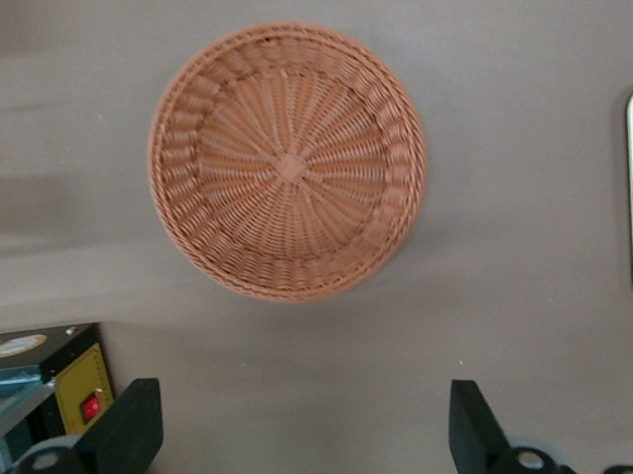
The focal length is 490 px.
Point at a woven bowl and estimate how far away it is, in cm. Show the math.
Location: (287, 166)
Endpoints: (287, 23), (287, 301)
Size in the image = 301 − 23 = 278 px
Physical size ≈ 29.0 cm
Depth = focal length × physical size / size in the image = 490 × 29.0 / 278 = 51.1 cm
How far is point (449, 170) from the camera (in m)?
0.567
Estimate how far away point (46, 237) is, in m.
0.596
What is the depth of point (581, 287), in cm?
59.3
